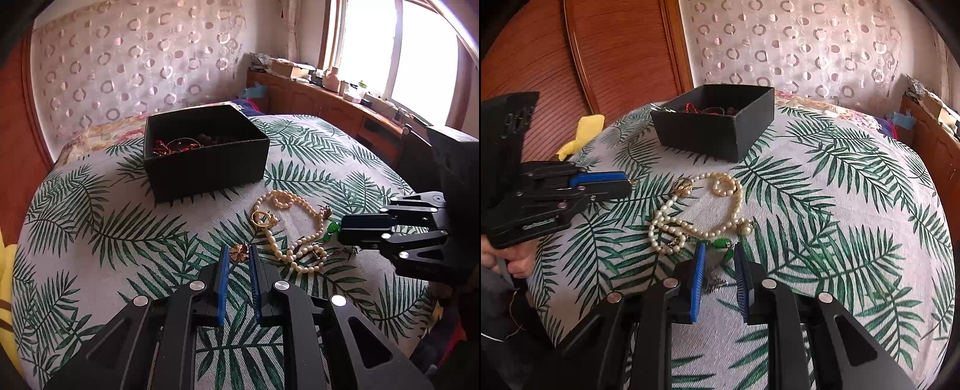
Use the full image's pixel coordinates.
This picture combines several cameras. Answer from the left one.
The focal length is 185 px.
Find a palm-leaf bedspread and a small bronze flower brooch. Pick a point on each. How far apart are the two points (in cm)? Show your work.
Palm-leaf bedspread: at (89, 227), depth ≈ 15.3 cm
Small bronze flower brooch: at (239, 252), depth ≈ 15.4 cm
Difference in the image plane ≈ 16.5 cm
Depth difference = 15.4 - 15.3 = 0.1 cm
Total distance = √(difference in the image plane² + depth difference²) = √(16.5² + 0.1²) = 16.5 cm
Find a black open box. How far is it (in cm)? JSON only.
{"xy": [210, 168], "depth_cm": 17.7}
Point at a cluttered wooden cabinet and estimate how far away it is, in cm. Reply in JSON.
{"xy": [329, 98], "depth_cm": 112.6}
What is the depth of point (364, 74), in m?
1.07
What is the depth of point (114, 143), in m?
0.84
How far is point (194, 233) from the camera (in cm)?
16.4
